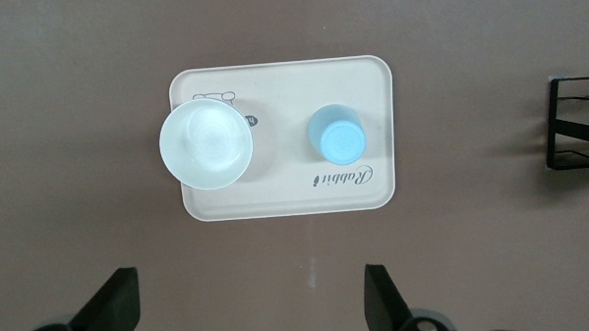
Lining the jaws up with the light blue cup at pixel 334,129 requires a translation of 8cm right and 4cm up.
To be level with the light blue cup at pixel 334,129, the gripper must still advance 29cm.
